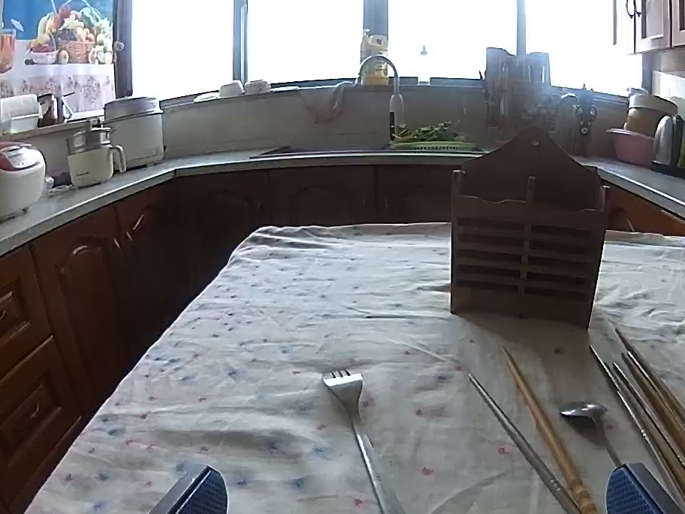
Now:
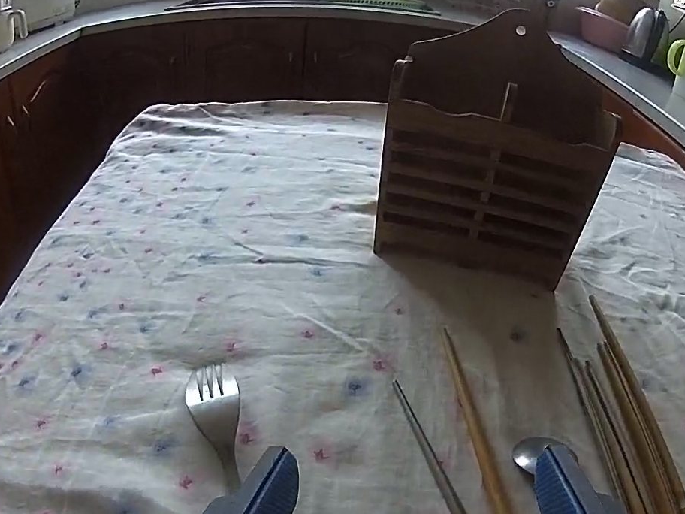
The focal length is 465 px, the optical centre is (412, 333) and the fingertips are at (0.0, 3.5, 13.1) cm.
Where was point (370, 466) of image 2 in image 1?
[455, 417]
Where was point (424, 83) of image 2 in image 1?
[473, 185]
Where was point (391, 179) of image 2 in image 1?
[459, 254]
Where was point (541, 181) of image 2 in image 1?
[562, 242]
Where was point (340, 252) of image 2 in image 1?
[427, 312]
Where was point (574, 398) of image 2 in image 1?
[604, 383]
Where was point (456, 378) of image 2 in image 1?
[515, 374]
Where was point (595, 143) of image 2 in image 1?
[593, 208]
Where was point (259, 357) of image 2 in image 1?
[373, 364]
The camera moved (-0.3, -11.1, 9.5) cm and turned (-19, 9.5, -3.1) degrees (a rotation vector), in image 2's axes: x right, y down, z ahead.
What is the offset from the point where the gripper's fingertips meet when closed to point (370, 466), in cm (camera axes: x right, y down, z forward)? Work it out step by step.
Match in image 1: (455, 417)
Lens distortion: small
With the camera's turn undone = (455, 417) rotated by (19, -9.5, 3.1) degrees = (377, 261)
Parallax in y = 261 − 466 = -205 px
Pixels from centre = 261 − 333 = -72 px
Depth = (focal length × move down − pixels from centre × move ahead) / parallax = (465 × (-11.1) − (-72) × 9.5) / (-205) = (-5161.5 − (-684)) / (-205) = -4477.5 / (-205) = 21.8 cm
Right of the camera = (x − centre x) × depth / focal length = (370 − 412) × 21.8 / 465 = -2.0 cm
Down from the camera = (y − centre y) × depth / focal length = (466 − 333) × 21.8 / 465 = 6.2 cm
Offset = (right, down, depth) − fingertips = (-2.0, 6.2, 21.8) − (0.0, 3.5, 13.1) = (-2.0, 2.7, 8.7) cm
Between the fingers? no
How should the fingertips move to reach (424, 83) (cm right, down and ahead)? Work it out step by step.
Match in image 1: (473, 185)
Lens distortion: too large to triangulate
Depth ≈ 29.2 cm
Right of the camera ≈ 0.9 cm
Down from the camera ≈ -17.5 cm
Offset = (right, down, depth) − fingertips = (0.9, -17.5, 29.2) − (0.0, 3.5, 13.1) = (0.9, -21.0, 16.1) cm
Between the fingers? no
